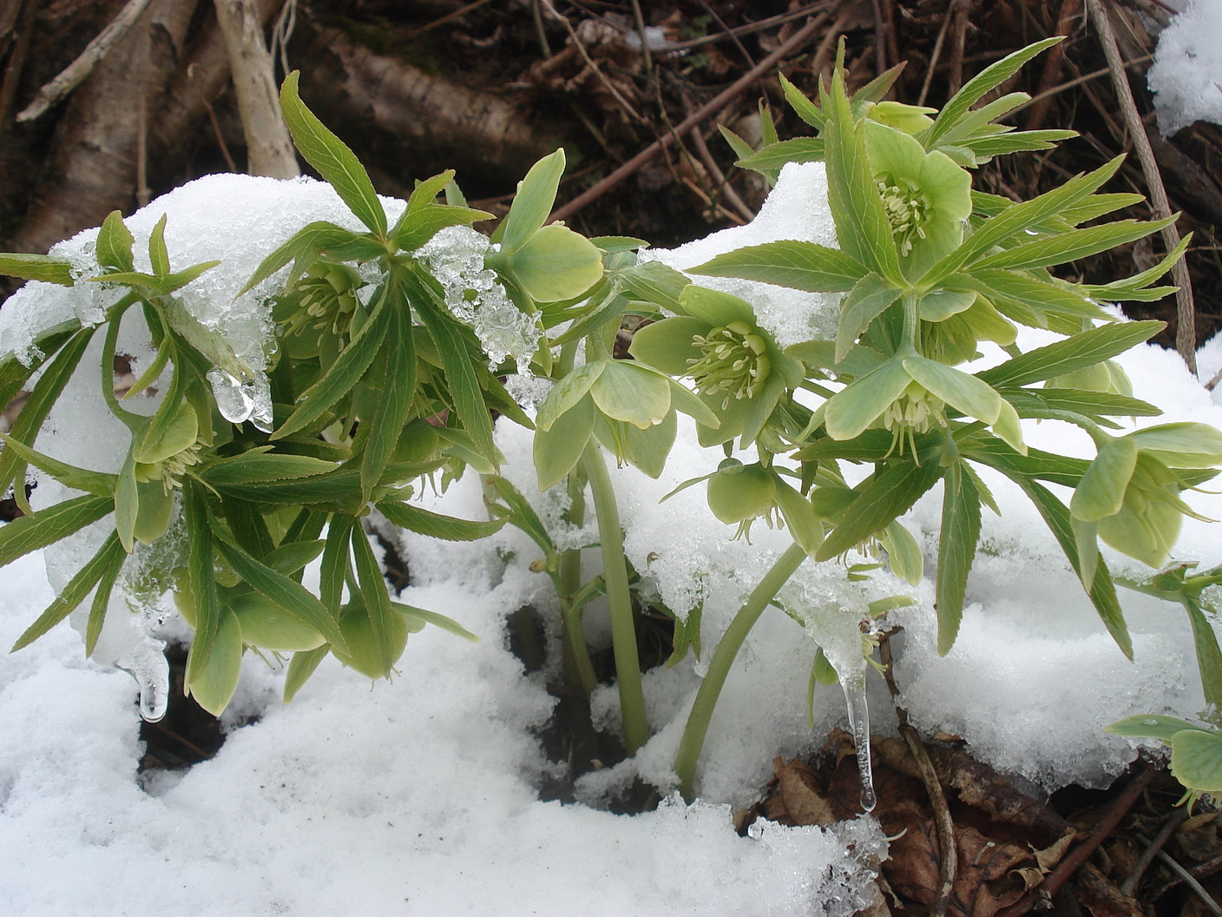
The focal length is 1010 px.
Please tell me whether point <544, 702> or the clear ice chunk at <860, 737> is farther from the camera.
point <544, 702>
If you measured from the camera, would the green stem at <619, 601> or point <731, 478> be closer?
point <731, 478>
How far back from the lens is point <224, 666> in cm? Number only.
21.5
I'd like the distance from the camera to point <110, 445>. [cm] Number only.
23.1
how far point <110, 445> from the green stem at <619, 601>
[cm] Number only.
13.8
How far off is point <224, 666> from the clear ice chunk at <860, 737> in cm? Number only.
16.9
